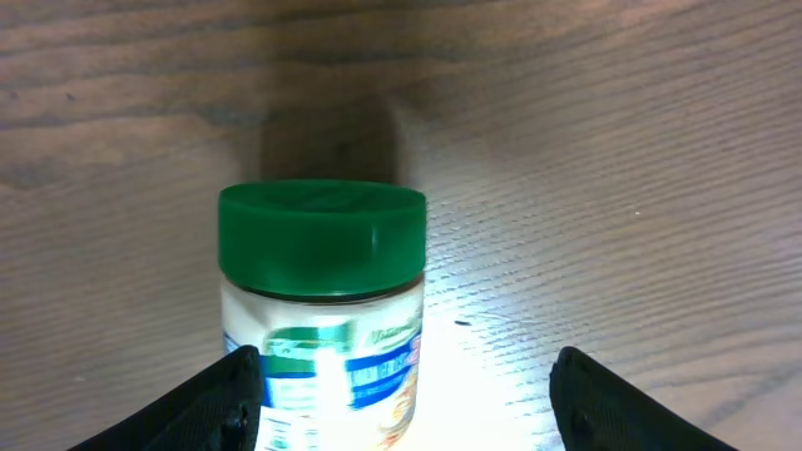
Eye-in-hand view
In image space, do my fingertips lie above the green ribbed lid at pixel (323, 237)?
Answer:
no
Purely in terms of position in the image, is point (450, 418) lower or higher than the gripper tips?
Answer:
lower
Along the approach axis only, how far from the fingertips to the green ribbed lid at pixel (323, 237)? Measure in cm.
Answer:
2.6
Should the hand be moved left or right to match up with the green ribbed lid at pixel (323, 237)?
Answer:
left
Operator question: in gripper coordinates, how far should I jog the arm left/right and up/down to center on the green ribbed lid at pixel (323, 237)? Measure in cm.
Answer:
left by 2.1, up by 2.1
